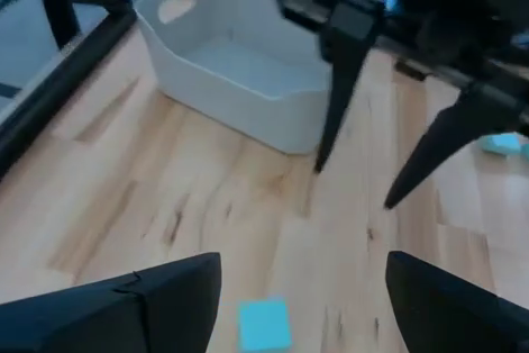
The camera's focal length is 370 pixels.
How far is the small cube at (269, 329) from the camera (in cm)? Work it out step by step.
Physical size ≈ 3.0 cm
Opposite edges: (239, 334), (289, 327)
Size in pixels = √((289 − 239)² + (334 − 327)²) = 50 px
Depth = focal length × physical size ÷ size in pixels = 370 × 3.0 ÷ 50 = 22.2 cm
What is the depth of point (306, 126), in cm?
31.0
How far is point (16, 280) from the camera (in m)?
0.25
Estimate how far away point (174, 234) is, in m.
0.28
